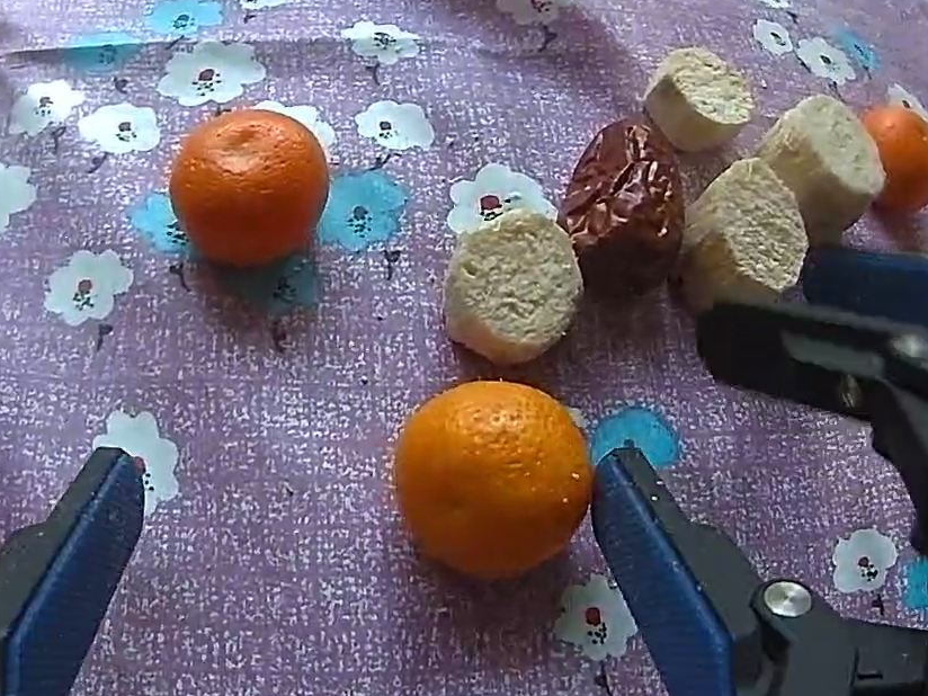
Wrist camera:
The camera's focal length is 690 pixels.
gripper aperture needed for the mandarin located at column 492, row 463?
1. 1.3 in 2. 0.9 in 3. 1.9 in
1
